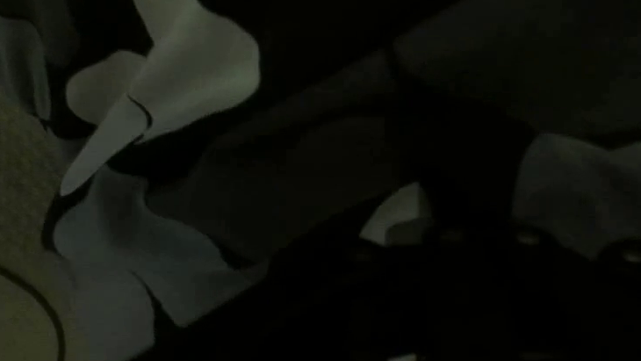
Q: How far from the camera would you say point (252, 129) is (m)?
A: I'd estimate 0.175m.
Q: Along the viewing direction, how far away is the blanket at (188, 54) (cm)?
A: About 17.6cm.
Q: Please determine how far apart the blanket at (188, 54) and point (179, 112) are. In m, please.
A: approx 0.017m
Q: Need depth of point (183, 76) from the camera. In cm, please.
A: 17.8cm or so.
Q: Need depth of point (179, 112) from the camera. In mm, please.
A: Approximately 183mm.
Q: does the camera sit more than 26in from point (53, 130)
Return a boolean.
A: False
